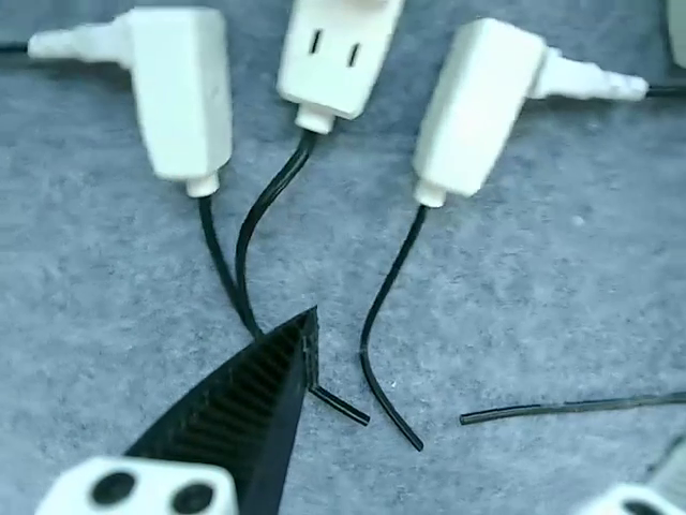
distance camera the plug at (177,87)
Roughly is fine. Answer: I'd say 14 centimeters.
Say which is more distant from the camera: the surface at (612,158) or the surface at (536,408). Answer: I think the surface at (536,408).
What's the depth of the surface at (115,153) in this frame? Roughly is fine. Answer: I'd estimate 18 centimeters.
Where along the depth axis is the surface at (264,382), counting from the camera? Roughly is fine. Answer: 10 centimeters from the camera.
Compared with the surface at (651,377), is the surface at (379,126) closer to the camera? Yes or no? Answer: Yes
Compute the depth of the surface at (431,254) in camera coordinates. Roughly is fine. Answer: I'd estimate 19 centimeters.
